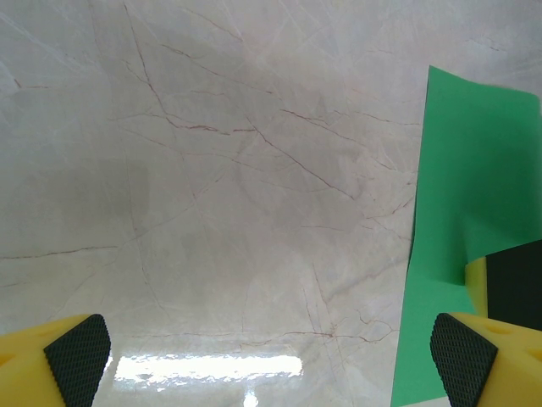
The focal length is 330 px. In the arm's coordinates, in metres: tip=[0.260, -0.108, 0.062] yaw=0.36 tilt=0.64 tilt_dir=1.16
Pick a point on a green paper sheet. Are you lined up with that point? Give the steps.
Green paper sheet: pixel (478, 201)
Where the gripper would land if lowered straight down: (215, 290)
Offset right in the image ~ 0.165 m
Offset up in the image ~ 0.034 m
Image right, in the arm's axes = (cos(yaw), sin(yaw)) = (cos(0.36), sin(0.36)) = (0.936, 0.352)
Image up, in the arm's axes = (-sin(yaw), cos(yaw)) = (-0.352, 0.936)
Move = offset right * image right + offset up * image up = 0.165 * (0.936, 0.352) + 0.034 * (-0.352, 0.936) = (0.142, 0.090) m
Goal = tip + move = (0.260, -0.108) + (0.142, 0.090) = (0.402, -0.018) m
Length of the move = sqrt(0.142**2 + 0.090**2) = 0.168 m
Lined up (within 0.02 m)? 0.168 >= 0.02, so no
